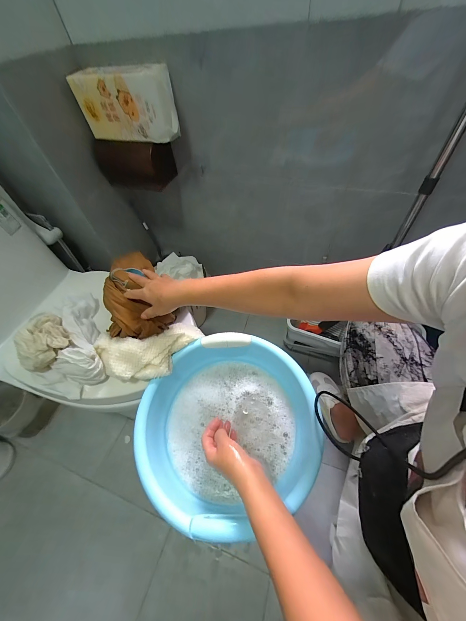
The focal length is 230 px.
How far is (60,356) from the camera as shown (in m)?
0.477

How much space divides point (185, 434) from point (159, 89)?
0.785 m

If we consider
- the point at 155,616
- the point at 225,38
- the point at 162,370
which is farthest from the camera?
the point at 155,616

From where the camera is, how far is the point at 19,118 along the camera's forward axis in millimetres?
608

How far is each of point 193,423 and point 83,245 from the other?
2.669ft

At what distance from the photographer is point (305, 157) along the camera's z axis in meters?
1.146

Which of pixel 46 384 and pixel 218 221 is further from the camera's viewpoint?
pixel 218 221

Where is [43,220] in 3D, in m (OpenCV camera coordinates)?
(-0.598, -0.284, 0.731)

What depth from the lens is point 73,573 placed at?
627mm

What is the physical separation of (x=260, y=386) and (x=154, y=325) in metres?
0.282

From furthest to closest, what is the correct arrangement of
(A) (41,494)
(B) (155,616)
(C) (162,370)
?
1. (A) (41,494)
2. (B) (155,616)
3. (C) (162,370)

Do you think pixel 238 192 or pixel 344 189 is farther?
pixel 238 192

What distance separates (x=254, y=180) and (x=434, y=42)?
629 mm

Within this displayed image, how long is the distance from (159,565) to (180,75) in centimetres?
132.9

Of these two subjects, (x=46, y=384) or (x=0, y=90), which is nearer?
(x=46, y=384)

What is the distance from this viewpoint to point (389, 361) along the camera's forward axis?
51.5 cm

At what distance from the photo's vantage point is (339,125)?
0.952 metres

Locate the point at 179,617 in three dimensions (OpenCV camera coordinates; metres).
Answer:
(-0.138, 0.787, 0.594)

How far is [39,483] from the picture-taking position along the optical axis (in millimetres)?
768

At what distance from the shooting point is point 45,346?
464mm

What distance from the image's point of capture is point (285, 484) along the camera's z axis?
43.1 centimetres

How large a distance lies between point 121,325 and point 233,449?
0.324 metres

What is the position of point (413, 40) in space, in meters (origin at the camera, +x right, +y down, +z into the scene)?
(0.502, -0.751, 0.643)
